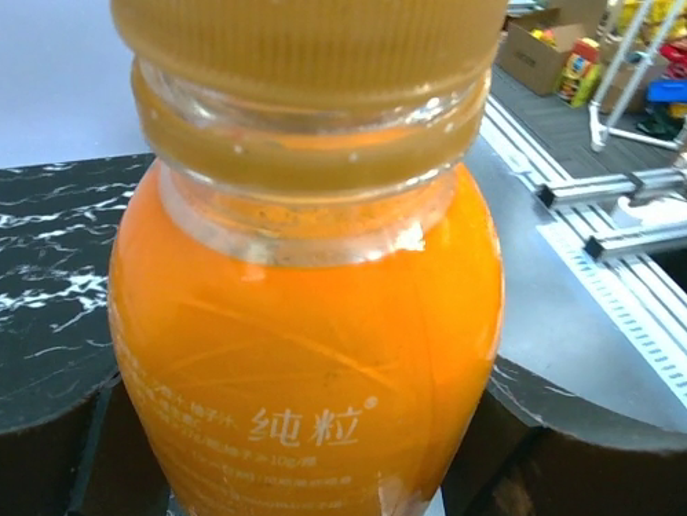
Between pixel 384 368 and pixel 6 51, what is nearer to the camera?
pixel 384 368

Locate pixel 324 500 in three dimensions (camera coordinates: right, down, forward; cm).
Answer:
(-0.3, 3.6, 7.9)

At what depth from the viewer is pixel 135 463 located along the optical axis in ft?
0.302

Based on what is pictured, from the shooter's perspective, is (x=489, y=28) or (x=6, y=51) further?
(x=6, y=51)

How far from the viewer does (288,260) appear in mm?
62

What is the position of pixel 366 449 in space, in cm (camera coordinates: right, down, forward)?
(0.3, 2.6, 7.3)

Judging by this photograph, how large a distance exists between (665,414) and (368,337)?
2.072ft

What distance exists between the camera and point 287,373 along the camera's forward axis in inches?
2.55

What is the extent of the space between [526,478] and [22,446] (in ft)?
0.216

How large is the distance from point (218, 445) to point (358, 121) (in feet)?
0.155

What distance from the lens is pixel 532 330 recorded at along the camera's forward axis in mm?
634

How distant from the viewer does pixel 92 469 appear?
0.077 metres

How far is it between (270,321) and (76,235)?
68.1cm

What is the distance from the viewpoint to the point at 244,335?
0.064 metres

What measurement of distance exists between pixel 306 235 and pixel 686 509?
0.142 ft

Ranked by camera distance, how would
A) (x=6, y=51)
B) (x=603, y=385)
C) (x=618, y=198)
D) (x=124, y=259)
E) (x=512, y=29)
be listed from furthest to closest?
(x=512, y=29)
(x=618, y=198)
(x=6, y=51)
(x=603, y=385)
(x=124, y=259)

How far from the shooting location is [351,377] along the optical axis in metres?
0.066

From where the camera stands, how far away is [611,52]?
2598 mm

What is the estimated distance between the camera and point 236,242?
62 millimetres

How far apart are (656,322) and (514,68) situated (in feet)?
7.864

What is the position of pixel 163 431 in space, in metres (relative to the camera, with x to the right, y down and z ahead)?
(-0.026, 0.025, 0.077)

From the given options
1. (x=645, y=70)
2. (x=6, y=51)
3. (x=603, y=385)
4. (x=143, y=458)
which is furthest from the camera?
(x=645, y=70)
